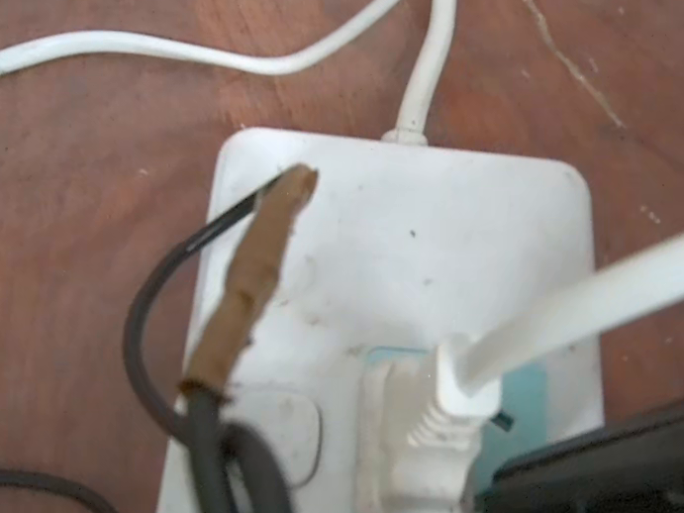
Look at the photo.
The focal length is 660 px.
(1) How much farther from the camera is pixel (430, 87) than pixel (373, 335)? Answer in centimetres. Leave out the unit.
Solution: 4.6
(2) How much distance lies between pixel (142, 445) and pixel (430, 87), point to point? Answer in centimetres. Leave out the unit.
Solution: 10.3
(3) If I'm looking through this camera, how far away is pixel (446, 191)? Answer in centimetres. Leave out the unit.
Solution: 13.3
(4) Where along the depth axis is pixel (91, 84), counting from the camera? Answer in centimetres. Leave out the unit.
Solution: 17.8
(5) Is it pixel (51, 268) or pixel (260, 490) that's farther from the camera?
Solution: pixel (51, 268)
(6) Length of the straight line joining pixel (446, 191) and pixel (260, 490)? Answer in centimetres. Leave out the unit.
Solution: 8.3
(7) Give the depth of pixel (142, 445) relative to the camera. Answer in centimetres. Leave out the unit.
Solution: 14.3
